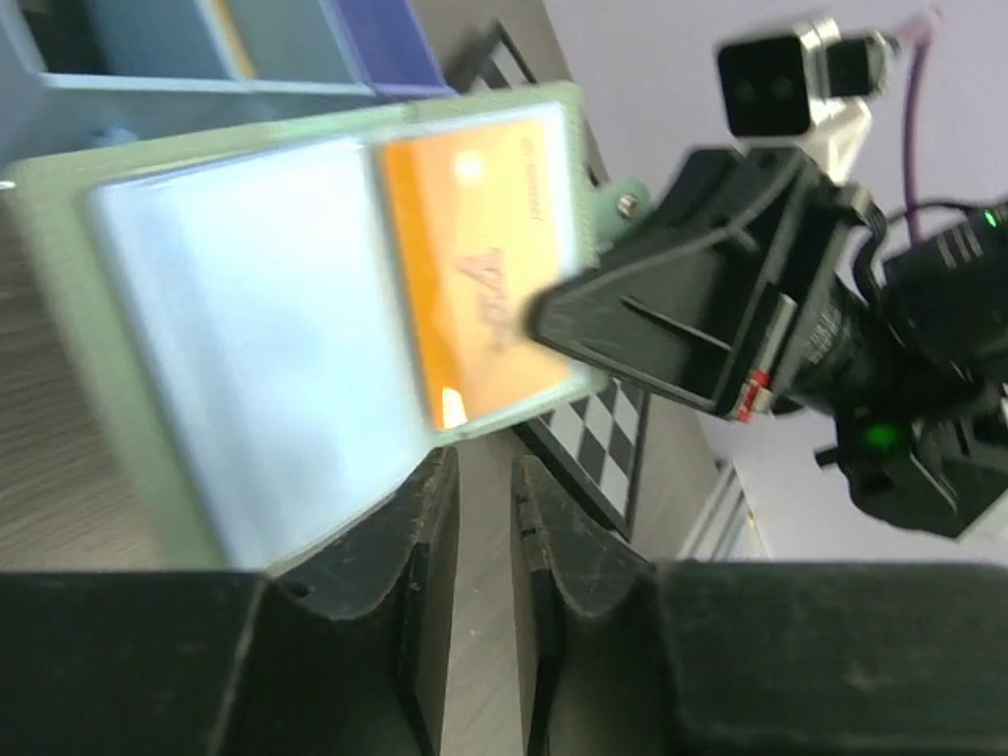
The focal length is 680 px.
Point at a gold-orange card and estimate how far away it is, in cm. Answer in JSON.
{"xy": [466, 177], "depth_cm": 19.3}
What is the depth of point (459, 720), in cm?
35.8
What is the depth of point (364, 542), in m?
0.091
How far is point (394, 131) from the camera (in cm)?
17.9
